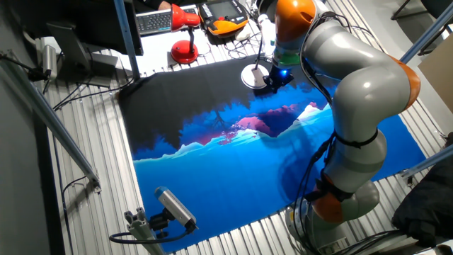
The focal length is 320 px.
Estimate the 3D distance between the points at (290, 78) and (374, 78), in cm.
55.7
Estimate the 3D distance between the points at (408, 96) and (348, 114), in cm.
14.1
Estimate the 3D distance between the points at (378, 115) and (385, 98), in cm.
4.3
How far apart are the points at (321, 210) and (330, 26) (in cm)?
52.9
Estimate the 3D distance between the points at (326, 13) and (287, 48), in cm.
16.3
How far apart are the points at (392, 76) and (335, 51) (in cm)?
16.7
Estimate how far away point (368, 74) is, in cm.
75.3
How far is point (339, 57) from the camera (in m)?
0.849
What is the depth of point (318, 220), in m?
0.984
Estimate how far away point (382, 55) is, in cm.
81.8
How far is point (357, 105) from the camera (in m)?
0.735
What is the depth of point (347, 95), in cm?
74.6
